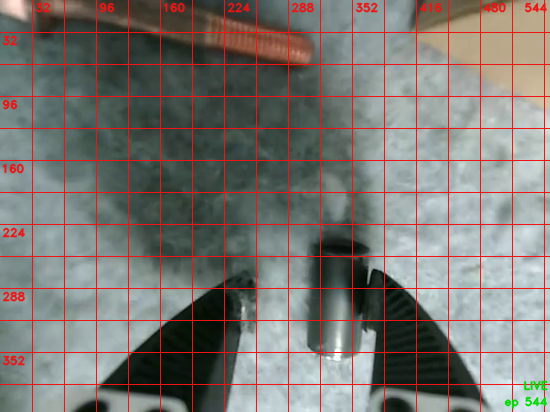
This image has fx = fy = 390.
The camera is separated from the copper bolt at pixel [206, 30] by 9.7 cm.
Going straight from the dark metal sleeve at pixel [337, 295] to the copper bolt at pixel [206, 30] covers 8.1 cm.
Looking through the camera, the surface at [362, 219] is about 12.8 cm away.
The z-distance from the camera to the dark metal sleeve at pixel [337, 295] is 11.7 cm.
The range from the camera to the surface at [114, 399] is 7.1 cm.
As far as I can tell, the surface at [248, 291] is 10.7 cm from the camera.
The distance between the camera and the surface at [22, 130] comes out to 9.7 cm.
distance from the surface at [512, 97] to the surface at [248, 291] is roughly 11.0 cm
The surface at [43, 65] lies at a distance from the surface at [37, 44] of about 0.5 cm.
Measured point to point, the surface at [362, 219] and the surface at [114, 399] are 8.6 cm apart.
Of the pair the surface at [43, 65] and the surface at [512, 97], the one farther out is the surface at [512, 97].
